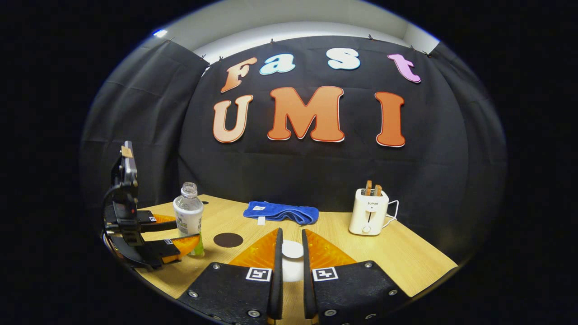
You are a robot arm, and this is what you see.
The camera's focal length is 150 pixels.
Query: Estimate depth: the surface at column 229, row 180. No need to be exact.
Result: Looks like 29in.
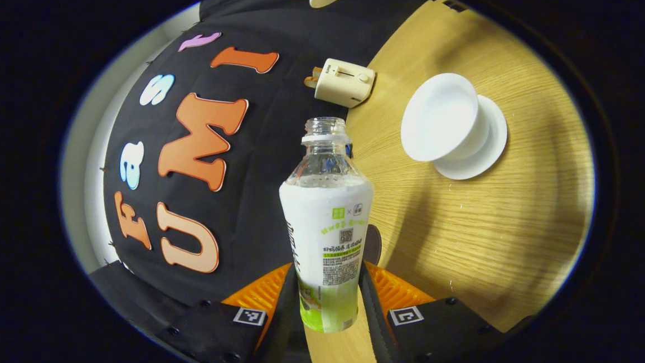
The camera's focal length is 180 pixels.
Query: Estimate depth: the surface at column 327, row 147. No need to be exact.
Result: Looks like 4in.
